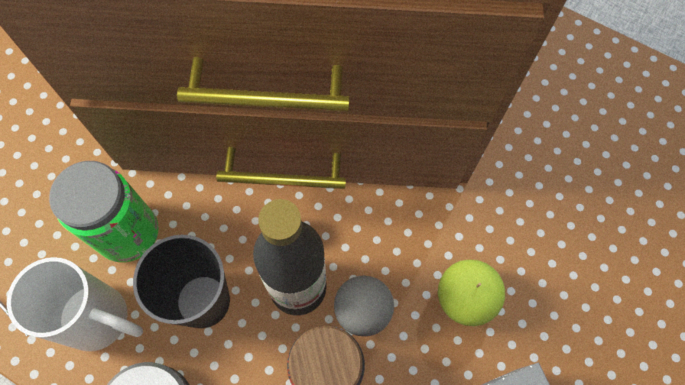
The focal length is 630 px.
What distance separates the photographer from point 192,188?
27.47 inches

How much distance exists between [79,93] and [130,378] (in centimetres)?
26.7

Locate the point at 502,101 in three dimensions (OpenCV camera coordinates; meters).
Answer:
(0.134, -0.076, 0.526)

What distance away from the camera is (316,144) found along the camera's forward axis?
60.2cm

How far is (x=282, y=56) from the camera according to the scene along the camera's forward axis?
0.46 meters

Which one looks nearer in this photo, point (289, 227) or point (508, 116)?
point (289, 227)

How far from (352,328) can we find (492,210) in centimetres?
21.1

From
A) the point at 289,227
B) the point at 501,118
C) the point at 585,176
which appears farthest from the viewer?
the point at 585,176

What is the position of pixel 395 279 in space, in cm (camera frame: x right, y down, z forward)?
(5.6, 9.2, 66.4)

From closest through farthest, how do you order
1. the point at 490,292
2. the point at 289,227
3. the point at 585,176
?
the point at 289,227
the point at 490,292
the point at 585,176

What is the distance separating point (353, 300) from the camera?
1.963ft

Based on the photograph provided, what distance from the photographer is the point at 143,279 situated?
0.56m

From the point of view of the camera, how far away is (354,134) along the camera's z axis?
0.57 meters

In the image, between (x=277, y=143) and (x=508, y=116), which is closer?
(x=277, y=143)

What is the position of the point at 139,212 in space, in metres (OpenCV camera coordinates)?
(-0.196, 0.020, 0.609)

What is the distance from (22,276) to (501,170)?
0.49 metres

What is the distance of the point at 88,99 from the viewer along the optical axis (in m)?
0.54

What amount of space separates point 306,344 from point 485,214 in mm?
260

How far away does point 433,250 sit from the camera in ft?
2.22

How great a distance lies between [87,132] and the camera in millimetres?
720

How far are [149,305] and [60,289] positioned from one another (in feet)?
0.40

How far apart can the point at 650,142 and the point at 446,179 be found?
254 mm

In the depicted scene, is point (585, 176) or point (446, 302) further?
point (585, 176)
